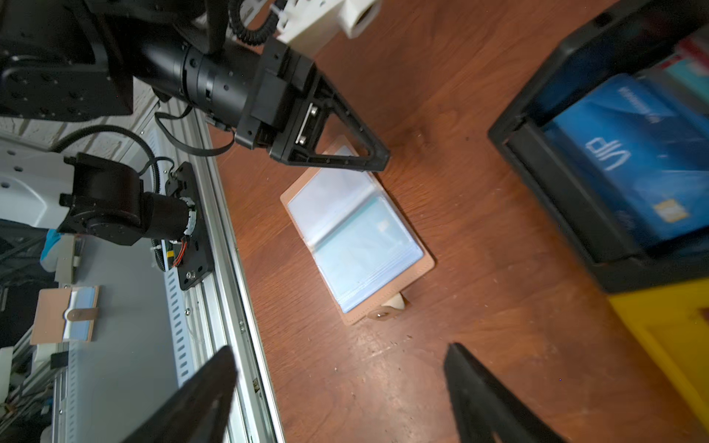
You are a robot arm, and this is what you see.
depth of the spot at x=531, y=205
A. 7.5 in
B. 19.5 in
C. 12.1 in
A
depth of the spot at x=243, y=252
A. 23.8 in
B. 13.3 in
B
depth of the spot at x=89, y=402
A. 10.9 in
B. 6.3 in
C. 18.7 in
C
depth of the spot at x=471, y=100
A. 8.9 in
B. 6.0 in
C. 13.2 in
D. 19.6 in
A
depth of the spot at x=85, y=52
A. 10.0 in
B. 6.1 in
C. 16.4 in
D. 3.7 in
B
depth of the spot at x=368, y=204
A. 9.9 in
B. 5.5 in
A
